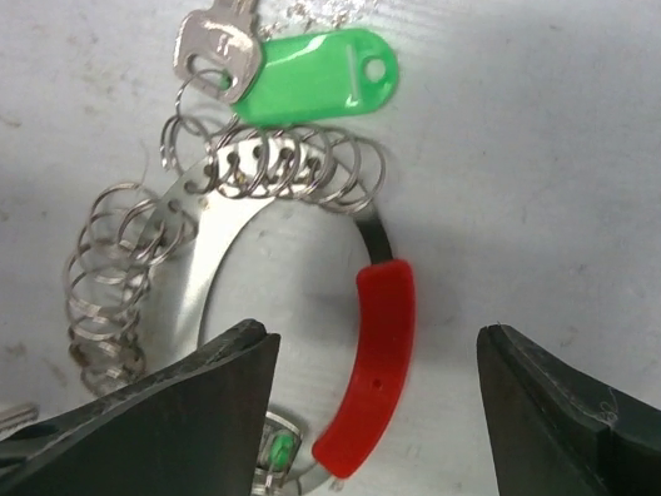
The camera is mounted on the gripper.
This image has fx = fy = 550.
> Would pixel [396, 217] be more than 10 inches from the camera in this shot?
No.
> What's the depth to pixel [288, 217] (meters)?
0.167 meters.
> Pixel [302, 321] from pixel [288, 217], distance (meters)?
0.035 meters.
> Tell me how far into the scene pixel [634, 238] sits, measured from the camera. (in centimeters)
14.8 centimeters.
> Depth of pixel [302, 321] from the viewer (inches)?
7.0 inches.
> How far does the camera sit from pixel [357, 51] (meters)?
0.146 meters.
